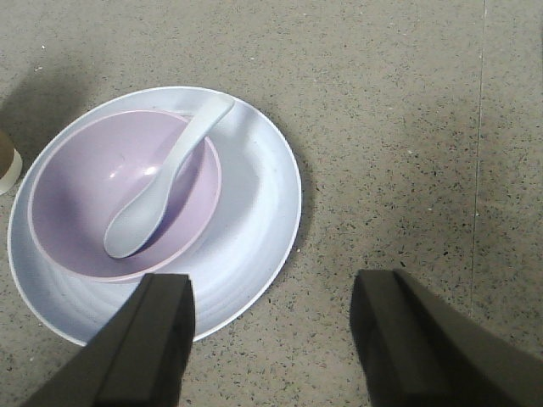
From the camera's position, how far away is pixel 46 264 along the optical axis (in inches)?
12.58

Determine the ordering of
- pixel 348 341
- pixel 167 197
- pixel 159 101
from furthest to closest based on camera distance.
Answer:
pixel 159 101
pixel 167 197
pixel 348 341

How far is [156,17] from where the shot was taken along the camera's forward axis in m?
0.478

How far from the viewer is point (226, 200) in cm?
34.4

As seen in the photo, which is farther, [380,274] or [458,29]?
[458,29]

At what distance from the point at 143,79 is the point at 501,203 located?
0.349m

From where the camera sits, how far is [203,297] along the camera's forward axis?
309 millimetres

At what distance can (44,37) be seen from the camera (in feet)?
1.552

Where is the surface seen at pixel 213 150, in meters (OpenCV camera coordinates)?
(-0.042, -0.028, 0.299)

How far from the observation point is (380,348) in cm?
9.4

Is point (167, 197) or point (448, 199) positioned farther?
point (448, 199)

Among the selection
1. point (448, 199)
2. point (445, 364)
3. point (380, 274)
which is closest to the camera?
point (445, 364)

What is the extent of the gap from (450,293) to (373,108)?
178 millimetres

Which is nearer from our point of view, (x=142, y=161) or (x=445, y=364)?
(x=445, y=364)

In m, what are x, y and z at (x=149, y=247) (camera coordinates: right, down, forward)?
(-0.095, 0.044, 0.327)

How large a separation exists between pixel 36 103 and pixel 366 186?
33.3 centimetres

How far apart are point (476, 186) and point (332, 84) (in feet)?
0.529

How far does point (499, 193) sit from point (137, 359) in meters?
0.334

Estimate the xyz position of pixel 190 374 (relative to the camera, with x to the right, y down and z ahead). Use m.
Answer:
(-0.056, 0.127, 0.291)

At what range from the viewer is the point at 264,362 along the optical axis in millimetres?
291

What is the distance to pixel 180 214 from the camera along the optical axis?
338mm

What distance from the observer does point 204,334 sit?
27.3cm

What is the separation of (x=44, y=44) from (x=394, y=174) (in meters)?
0.399
